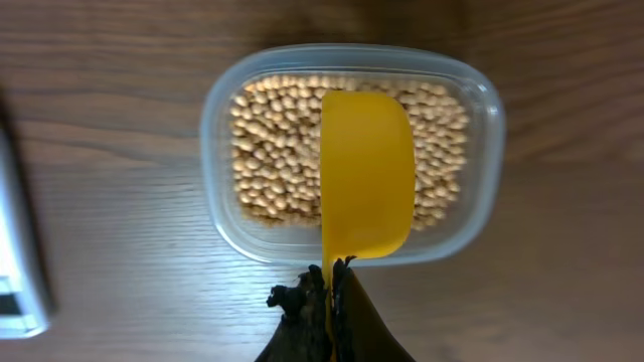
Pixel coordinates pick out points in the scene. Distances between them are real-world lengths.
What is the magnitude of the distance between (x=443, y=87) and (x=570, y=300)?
10.35 inches

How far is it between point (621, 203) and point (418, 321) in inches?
7.96

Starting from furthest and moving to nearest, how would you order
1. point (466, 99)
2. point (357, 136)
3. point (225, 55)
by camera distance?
1. point (225, 55)
2. point (466, 99)
3. point (357, 136)

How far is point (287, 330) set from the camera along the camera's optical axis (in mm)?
67

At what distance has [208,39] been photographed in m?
0.22

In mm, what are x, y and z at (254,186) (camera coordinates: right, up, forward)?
(-38, -4, 191)

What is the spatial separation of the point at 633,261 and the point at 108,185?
454 millimetres

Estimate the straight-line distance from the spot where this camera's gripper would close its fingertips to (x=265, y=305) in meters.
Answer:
0.21

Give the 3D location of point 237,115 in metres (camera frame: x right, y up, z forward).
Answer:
(-0.045, 0.036, 0.181)

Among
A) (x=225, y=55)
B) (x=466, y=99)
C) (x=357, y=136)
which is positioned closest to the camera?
(x=357, y=136)

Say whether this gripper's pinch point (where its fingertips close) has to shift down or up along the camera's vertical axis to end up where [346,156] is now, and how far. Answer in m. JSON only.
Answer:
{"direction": "up", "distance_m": 0.042}

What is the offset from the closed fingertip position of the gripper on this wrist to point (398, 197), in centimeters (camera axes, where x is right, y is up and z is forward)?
(2.5, 2.9, 0.5)

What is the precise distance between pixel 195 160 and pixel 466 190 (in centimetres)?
18.6

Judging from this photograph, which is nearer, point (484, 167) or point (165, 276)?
point (484, 167)

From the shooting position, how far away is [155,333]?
11.15 inches

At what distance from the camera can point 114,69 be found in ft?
0.72

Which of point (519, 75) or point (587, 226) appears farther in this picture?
point (587, 226)

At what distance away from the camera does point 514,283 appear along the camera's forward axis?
29.3 centimetres

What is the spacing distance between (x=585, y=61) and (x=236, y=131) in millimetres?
257

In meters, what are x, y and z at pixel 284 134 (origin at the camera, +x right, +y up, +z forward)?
(-0.020, 0.026, 0.190)

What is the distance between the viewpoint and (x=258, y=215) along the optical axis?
197mm

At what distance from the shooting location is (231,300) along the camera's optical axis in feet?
0.91

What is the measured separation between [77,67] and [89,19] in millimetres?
32

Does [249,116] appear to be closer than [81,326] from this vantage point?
Yes

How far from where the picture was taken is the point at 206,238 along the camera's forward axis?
0.26m

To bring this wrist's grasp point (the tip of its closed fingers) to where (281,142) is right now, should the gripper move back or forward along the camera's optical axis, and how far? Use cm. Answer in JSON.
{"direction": "forward", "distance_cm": 9.5}

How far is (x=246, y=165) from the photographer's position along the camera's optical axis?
0.619ft
